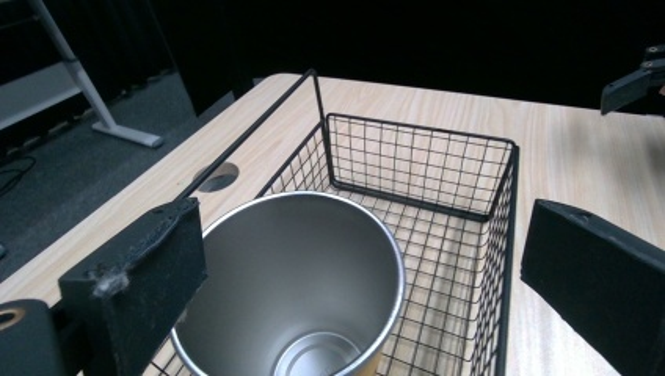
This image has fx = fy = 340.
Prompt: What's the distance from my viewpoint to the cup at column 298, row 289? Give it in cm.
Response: 19.4 cm

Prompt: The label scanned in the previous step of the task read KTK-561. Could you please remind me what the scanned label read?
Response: KTK-561

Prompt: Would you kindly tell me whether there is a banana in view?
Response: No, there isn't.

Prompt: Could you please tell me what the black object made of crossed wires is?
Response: It is a wire mesh basket.

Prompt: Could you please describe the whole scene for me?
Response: A shiny metal cup sits in a black wire basket on a light wood-grain table, with two dark gripper fingers on either side in the foreground. Behind the table there is a black backdrop, and part of a pale metal frame stands on a grey floor at the left. Part of another dark mechanical device shows at the right edge.

